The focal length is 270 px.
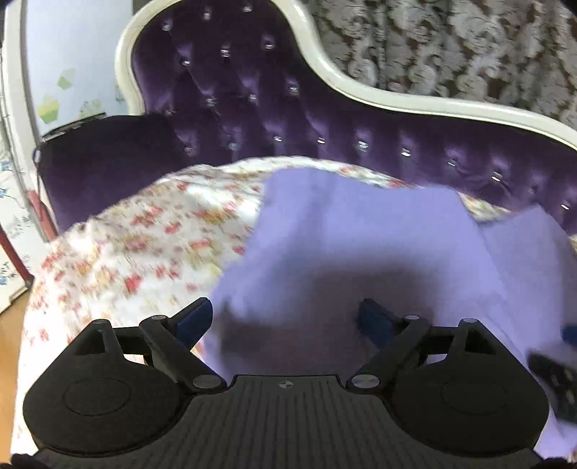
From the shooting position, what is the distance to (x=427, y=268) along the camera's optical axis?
0.15 metres

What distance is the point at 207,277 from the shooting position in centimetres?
23.8

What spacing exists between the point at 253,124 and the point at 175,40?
0.968ft

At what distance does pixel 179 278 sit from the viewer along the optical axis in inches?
9.50

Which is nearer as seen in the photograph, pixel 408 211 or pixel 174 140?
pixel 408 211

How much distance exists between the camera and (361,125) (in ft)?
1.65

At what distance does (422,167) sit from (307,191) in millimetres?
398

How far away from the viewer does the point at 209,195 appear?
1.296 ft

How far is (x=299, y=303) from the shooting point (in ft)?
0.44

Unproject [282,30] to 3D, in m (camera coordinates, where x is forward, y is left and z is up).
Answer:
(0.467, 0.007, 0.464)

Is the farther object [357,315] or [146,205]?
[146,205]

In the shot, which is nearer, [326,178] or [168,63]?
[326,178]

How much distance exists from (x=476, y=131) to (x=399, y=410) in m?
0.53

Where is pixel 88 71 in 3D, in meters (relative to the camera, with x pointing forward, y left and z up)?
(0.465, 0.532, 0.452)

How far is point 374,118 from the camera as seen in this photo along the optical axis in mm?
488

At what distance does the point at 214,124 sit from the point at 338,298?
564mm

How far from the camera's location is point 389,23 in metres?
0.37
